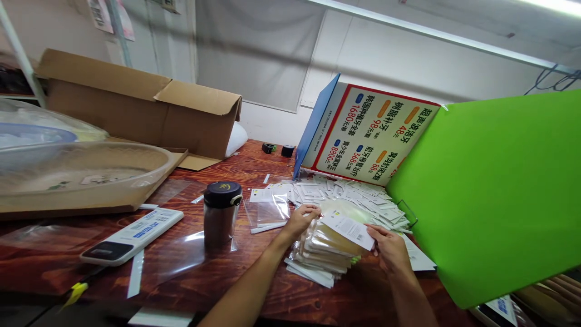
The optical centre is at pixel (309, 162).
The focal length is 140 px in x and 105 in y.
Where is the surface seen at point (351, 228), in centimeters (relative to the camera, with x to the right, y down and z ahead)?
(11.0, 22.8, 37.3)

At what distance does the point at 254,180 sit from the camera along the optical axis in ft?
2.174

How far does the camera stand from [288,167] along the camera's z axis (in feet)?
2.952

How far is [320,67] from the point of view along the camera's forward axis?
1678 mm

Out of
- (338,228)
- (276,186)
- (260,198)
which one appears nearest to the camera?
(338,228)

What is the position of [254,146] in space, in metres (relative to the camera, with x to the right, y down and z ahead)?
(-0.450, -0.175, 1.178)

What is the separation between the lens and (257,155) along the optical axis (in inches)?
39.54

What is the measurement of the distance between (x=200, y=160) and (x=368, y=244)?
847 mm

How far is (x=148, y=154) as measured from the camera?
53.5 centimetres

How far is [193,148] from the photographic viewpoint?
0.789 m

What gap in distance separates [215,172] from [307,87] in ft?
5.743

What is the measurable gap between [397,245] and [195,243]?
462 mm

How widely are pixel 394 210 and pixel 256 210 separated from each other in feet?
1.834

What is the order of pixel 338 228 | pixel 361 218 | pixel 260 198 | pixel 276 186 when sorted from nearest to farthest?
pixel 338 228 < pixel 361 218 < pixel 260 198 < pixel 276 186

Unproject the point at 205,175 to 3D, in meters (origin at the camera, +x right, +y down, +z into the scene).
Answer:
(-0.448, 0.076, 0.623)

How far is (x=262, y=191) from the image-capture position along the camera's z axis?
1.937 ft

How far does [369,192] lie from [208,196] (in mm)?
699

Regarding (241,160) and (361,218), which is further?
(241,160)

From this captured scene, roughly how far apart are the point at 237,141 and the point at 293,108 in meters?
1.313

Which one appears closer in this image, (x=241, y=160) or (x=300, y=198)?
(x=300, y=198)

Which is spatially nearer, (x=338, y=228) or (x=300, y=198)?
(x=338, y=228)

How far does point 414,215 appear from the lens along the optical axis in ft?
1.892

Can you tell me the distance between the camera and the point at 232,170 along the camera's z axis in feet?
2.337
